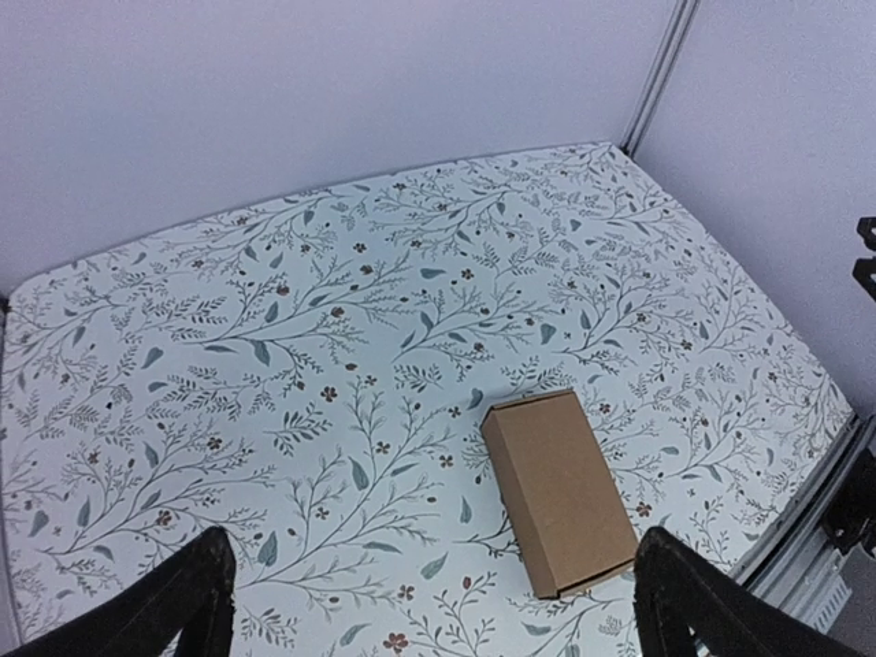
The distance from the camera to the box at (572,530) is 36 cm.
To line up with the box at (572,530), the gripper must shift right.
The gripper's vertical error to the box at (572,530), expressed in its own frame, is 22 cm down.
